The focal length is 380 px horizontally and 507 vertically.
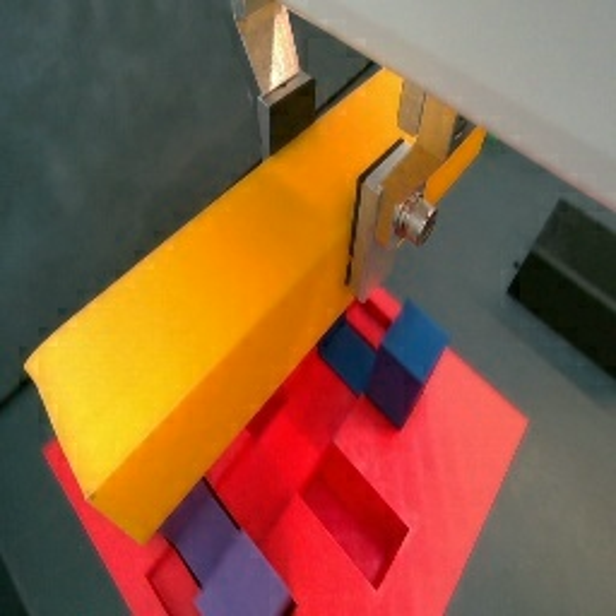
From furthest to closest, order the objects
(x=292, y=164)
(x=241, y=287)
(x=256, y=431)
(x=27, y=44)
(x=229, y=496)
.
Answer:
(x=27, y=44), (x=256, y=431), (x=229, y=496), (x=292, y=164), (x=241, y=287)

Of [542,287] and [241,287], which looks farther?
[542,287]

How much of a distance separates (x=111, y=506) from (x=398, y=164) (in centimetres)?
9.9

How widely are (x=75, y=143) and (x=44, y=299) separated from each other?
105 millimetres

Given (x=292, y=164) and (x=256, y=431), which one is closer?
(x=292, y=164)

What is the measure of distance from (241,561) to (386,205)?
135 millimetres

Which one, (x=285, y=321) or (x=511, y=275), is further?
(x=511, y=275)

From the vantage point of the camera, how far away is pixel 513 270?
0.375 m

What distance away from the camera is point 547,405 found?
0.315m

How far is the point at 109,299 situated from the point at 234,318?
0.115 ft

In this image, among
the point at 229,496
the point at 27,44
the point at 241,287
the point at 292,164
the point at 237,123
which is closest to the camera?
the point at 241,287

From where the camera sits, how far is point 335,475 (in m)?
0.268

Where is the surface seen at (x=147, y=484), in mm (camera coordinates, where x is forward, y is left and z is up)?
(95, 39, -33)

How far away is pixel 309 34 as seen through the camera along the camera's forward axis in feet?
1.489

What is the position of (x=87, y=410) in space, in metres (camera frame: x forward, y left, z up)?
(0.089, 0.051, -0.018)

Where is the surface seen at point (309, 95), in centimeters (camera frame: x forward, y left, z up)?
(13.4, -0.3, 5.8)

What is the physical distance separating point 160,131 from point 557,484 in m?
0.414

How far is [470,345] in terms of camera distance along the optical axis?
33.9cm

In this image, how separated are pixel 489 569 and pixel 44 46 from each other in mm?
463

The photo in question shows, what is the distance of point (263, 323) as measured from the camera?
105mm

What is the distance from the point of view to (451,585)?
0.213m

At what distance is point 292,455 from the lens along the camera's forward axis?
9.97 inches

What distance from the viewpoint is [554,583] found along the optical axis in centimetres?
26.1
